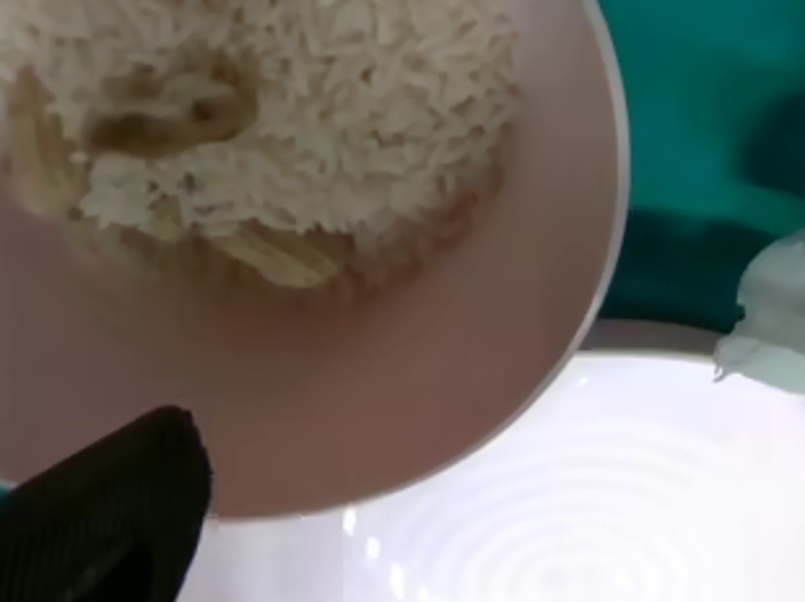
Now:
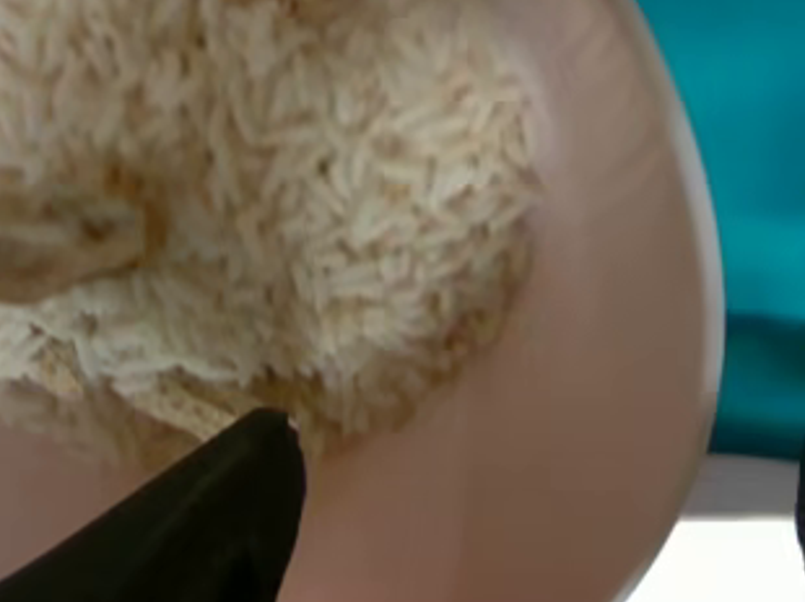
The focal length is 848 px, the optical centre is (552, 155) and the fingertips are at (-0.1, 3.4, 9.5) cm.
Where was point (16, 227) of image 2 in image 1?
[147, 108]
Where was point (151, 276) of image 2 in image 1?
[241, 148]
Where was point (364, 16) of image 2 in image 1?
out of view
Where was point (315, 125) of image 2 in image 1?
[362, 44]
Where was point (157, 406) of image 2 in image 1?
[235, 247]
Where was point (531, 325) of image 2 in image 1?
[509, 207]
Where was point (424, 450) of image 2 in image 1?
[426, 303]
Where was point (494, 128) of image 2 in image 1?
[491, 54]
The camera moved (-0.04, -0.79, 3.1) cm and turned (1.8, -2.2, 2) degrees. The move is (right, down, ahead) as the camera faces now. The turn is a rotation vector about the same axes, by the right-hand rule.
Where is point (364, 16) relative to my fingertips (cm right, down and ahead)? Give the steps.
Match in image 1: out of view, so can't triangulate
Estimated depth ~ 9.3 cm
Right of the camera = (x - centre x) * depth / focal length = (364 - 552) * 9.3 / 848 = -2.1 cm
Down from the camera = (y - centre y) * depth / focal length = (16 - 155) * 9.3 / 848 = -1.5 cm
From the fingertips = (right, down, depth) - fingertips = (-2.1, -1.5, 9.3) - (-0.1, 3.4, 9.5) = (-2.0, -4.9, -0.2) cm
Is that point where the fingertips would close? no
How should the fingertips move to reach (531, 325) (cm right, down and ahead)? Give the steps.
Match in image 1: (509, 207)
Lens distortion: small
Corrected for the turn = (509, 207) rotated by (-1.8, 2.2, -2) degrees = (544, 235)
Disparity in y = 235 - 325 = -90 px
Pixels from centre = 235 - 155 = 80 px
Depth = (focal length * move down - pixels from centre * move ahead) / disparity = (848 * (-0.79) - 80 * 3.1) / (-90) = (-669.92 - 248) / (-90) = -917.92 / (-90) = 10.2 cm
Right of the camera = (x - centre x) * depth / focal length = (531 - 552) * 10.2 / 848 = -0.3 cm
Down from the camera = (y - centre y) * depth / focal length = (325 - 155) * 10.2 / 848 = 2.0 cm
From the fingertips = (right, down, depth) - fingertips = (-0.3, 2.0, 10.2) - (-0.1, 3.4, 9.5) = (-0.2, -1.4, 0.7) cm
Is that point where the fingertips would close? maybe
